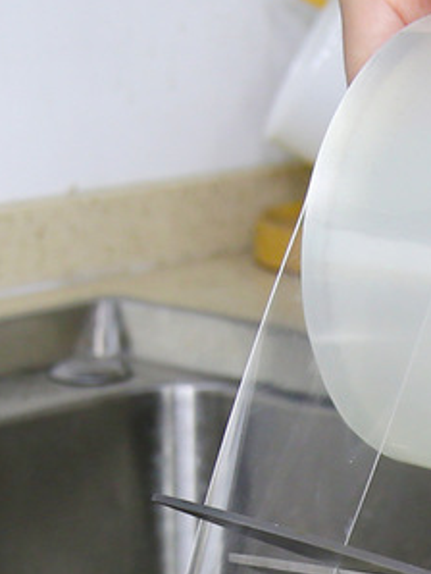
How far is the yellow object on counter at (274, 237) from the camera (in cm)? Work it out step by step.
Edge pixels: (277, 204), (275, 273)
True span ≈ 3.1 cm
Span in pixels = √((277 − 275)² + (273 − 204)²) = 69 px
Focal length ≈ 2560 px
Distance from the camera = focal length × true span / span in pixels = 2560 × 3.1 / 69 = 115.0 cm
